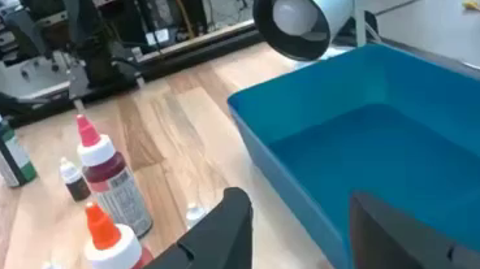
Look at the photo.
**Where is the blue tray at column 372, row 122 vertically in the frame compared to the orange-tipped bottle at column 119, row 255, up or down?**
up

**To reach the orange-tipped bottle at column 119, row 255, which is stationary, would the blue tray at column 372, row 122 move closer to the camera or farther from the camera?**
closer

**Gripper needs to line up with the orange-tipped bottle at column 119, row 255. Right or left?**
left

